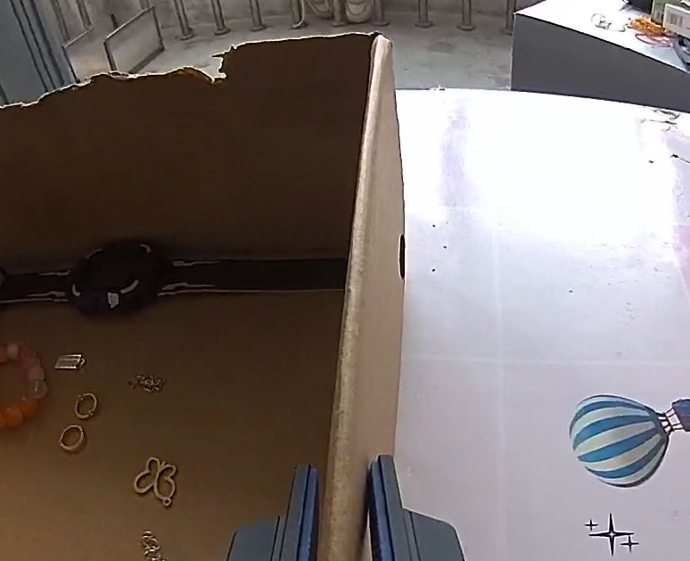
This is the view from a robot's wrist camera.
distance from camera to the grey side table at <569, 26>? I need it in inches.

Close to 26.8in.

What's the depth of point <592, 112> in this frame? I need it in inches.

Roughly 14.4in.

In this picture, how far from the camera is the pink table at <613, 311>? I need it in inches.

Its depth is about 9.4in.

Say whether point <77, 554> is located less than 3.1in from the camera that shot this. Answer yes or no.

no

